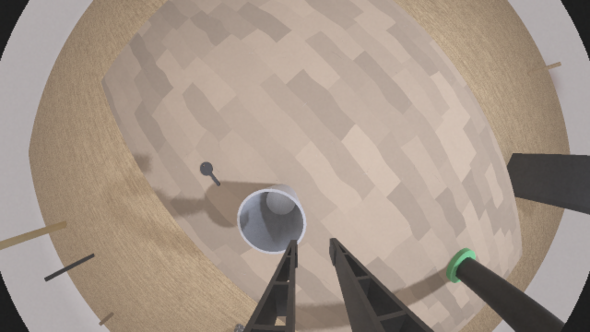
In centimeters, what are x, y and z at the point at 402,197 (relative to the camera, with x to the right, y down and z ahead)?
(19.1, 5.7, 30.8)

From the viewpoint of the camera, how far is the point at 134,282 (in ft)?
4.025

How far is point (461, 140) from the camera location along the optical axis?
0.297 meters

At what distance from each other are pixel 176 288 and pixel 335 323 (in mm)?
1550

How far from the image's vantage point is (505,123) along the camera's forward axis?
3.381 feet

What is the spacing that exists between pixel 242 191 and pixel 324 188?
13.4cm

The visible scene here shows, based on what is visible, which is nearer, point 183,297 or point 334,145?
point 334,145

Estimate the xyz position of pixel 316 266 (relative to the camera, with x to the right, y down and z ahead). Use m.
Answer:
(0.039, 0.181, 0.319)

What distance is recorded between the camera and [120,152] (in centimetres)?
115.3

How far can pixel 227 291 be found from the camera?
1.180 meters

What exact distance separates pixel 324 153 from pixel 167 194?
0.306 metres

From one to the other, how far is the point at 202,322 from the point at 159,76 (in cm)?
191.7

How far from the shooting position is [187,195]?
32.0 cm

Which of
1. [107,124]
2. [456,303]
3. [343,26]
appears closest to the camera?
[343,26]

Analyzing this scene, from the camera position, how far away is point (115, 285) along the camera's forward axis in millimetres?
1252

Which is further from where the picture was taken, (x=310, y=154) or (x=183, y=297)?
(x=183, y=297)

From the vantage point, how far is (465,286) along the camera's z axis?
31.4 centimetres
